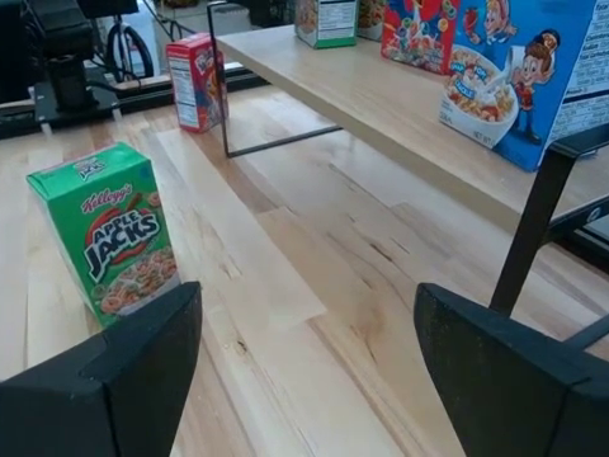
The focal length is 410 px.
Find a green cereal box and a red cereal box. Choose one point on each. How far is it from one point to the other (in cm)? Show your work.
Green cereal box: at (97, 191), depth ≈ 26.5 cm
Red cereal box: at (418, 19), depth ≈ 31.5 cm
Offset in the image plane ≈ 26.5 cm
Depth offset = 31.5 - 26.5 = 5.0 cm
Straight-line distance = √(offset in the image plane² + depth offset²) = √(26.5² + 5.0²) = 27.0 cm
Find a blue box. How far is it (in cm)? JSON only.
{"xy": [570, 43], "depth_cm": 16.2}
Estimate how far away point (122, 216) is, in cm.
28.6
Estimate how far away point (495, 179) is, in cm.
19.2
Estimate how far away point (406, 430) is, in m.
0.25
